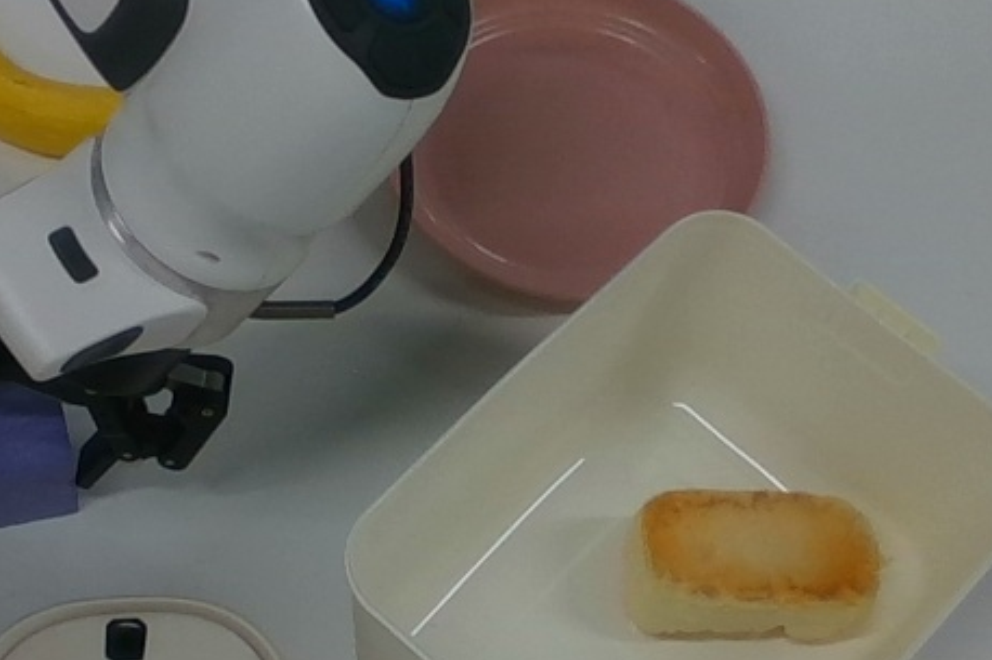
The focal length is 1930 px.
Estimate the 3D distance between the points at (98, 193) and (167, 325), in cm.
5.4
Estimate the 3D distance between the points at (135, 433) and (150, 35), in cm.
24.2
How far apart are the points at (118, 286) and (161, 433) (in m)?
0.18
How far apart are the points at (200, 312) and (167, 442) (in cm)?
15.5
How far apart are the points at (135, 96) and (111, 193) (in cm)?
3.8
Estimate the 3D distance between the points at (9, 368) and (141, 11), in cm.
20.4
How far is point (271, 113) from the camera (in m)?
0.61
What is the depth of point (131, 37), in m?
0.65
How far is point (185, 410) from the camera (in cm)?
82.3
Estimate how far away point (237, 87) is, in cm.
61.6
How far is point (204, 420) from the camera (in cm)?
82.6
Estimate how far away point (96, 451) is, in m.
0.88
